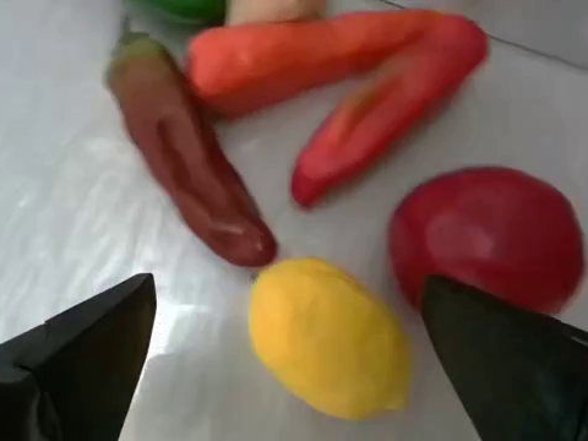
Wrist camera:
Horizontal centring check: should the red pepper at pixel 420,77 move left or right, with the camera held still?
Left
Across the image, toward the red pepper at pixel 420,77, which way does the carrot at pixel 256,61 need to go? Left or right?
Right
